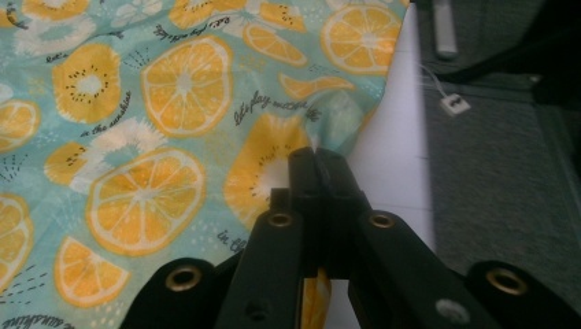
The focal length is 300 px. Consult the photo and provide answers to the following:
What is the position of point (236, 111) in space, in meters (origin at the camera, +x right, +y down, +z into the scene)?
(-0.025, -0.025, 0.139)

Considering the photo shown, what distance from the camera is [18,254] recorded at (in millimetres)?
117

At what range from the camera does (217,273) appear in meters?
0.063

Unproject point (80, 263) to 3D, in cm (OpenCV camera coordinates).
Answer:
(-8.0, 3.8, 11.3)

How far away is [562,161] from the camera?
3.141 feet

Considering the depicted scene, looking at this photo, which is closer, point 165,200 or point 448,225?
point 165,200

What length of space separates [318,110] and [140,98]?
0.094 metres

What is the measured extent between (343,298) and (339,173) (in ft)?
0.150

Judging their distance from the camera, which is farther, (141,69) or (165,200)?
(141,69)

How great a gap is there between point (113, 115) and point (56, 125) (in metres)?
0.032

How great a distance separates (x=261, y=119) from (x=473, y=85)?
1249mm

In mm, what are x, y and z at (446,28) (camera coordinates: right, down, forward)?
(629, -551, 1184)

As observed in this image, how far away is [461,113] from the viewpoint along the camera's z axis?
1060 mm

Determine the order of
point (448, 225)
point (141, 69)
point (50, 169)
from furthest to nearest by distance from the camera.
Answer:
point (448, 225), point (141, 69), point (50, 169)

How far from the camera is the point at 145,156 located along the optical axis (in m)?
0.138

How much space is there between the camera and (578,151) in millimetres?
972

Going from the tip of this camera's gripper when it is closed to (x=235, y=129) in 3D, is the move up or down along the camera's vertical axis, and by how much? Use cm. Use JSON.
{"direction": "up", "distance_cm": 2.5}

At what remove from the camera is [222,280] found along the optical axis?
0.063 meters

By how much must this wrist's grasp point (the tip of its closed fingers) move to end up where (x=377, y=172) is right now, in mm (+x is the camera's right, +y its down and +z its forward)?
(35, -5, 36)

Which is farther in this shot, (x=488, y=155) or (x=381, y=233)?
(x=488, y=155)

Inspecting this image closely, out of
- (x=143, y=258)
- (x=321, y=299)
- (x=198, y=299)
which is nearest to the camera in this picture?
(x=198, y=299)

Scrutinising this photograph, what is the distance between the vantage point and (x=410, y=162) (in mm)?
151

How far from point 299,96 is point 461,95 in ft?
3.854

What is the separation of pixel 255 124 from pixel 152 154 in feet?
0.164

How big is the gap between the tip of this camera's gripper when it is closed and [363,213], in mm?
38

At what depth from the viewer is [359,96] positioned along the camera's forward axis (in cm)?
14.8

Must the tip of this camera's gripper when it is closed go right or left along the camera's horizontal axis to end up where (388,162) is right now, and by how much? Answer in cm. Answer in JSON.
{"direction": "right", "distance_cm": 4.1}
